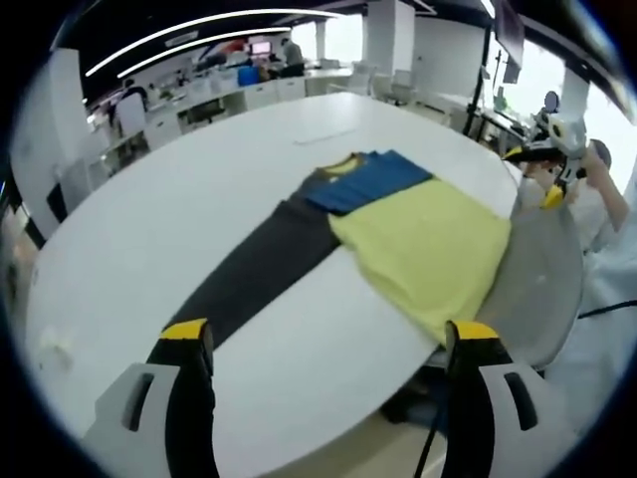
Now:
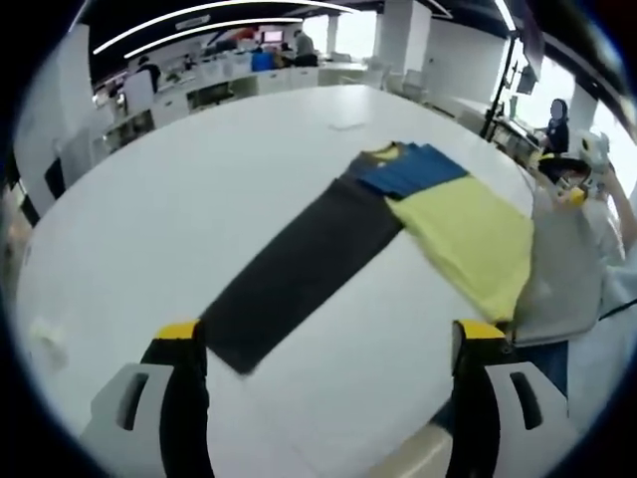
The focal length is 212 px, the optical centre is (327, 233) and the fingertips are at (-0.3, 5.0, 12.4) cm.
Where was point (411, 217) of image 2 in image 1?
[348, 234]
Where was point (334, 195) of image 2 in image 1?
[279, 217]
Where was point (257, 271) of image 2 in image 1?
[211, 286]
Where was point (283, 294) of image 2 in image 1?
[228, 305]
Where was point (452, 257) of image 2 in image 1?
[390, 271]
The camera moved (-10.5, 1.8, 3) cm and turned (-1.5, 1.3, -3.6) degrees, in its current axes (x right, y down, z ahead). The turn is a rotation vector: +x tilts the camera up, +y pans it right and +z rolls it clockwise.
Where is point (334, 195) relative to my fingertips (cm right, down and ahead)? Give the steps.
In image 1: (279, 217)
Lens distortion: small
Corrected for the turn = (279, 217) rotated by (1.5, -1.3, 3.6) degrees = (275, 208)
Disparity in x = 275 - 334 = -59 px
Pixels from centre = 275 - 327 = -52 px
Depth = (focal length × move right - pixels from centre × move ahead) / disparity = (212 × (-10.5) - (-52) × 3) / (-59) = (-2226 - (-156)) / (-59) = -2070 / (-59) = 35.1 cm
Right of the camera = (x - centre x) × depth / focal length = (334 - 327) × 35.1 / 212 = 1.2 cm
Down from the camera = (y - centre y) × depth / focal length = (195 - 233) × 35.1 / 212 = -6.3 cm
Offset = (right, down, depth) - fingertips = (1.2, -6.3, 35.1) - (-0.3, 5.0, 12.4) = (1.5, -11.3, 22.7) cm
Would closing now pinch that exact spot? no
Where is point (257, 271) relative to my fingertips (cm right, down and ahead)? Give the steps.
In image 1: (211, 286)
Lens distortion: too large to triangulate
Depth ≈ 25.1 cm
Right of the camera ≈ -8.7 cm
Down from the camera ≈ 4.7 cm
Offset = (right, down, depth) - fingertips = (-8.7, 4.7, 25.1) - (-0.3, 5.0, 12.4) = (-8.4, -0.3, 12.7) cm
Would closing now pinch that exact spot? no
